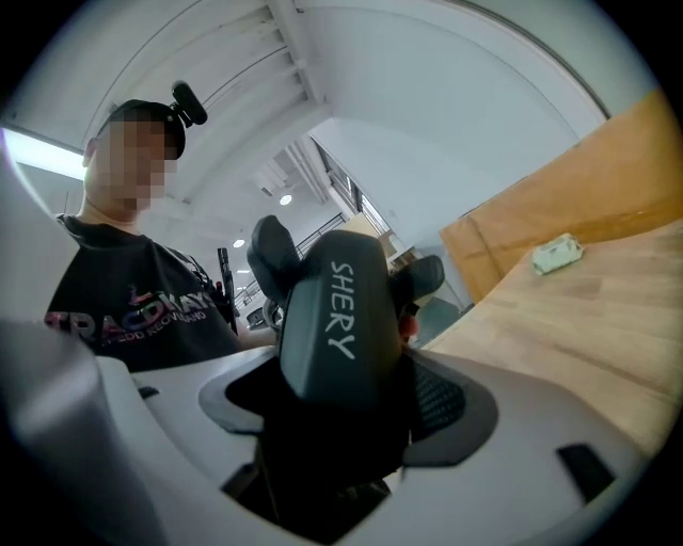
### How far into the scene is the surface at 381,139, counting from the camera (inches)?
around 42.3 inches

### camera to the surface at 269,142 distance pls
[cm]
around 130.7 centimeters

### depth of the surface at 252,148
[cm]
around 132.2 centimeters

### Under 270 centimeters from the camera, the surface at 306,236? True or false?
false

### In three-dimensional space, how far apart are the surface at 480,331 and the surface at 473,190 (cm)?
around 74.2 centimeters

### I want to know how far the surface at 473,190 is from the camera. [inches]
around 26.1 inches

